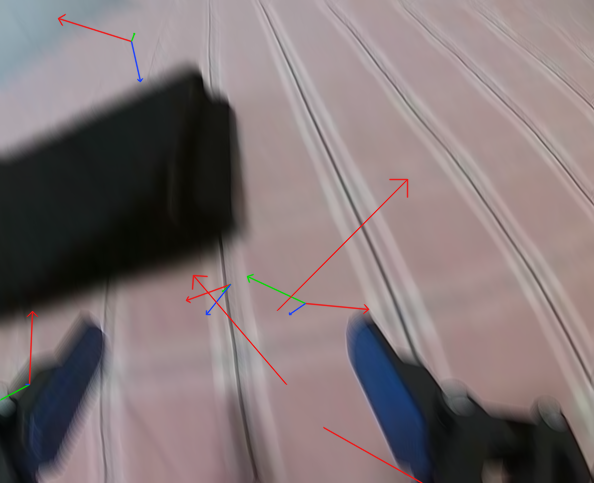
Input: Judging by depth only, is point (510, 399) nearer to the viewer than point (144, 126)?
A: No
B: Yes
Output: B
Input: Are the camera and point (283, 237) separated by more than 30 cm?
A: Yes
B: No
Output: B
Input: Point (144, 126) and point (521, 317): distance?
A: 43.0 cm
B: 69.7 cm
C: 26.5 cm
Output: C
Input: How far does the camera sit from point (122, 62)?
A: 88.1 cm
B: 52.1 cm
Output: B
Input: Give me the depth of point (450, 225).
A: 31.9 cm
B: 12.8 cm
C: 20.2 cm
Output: C
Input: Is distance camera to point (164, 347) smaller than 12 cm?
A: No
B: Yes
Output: A
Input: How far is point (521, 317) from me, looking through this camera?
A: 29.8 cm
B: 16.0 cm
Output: B
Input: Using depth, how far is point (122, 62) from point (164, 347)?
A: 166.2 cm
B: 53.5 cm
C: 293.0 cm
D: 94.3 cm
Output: B
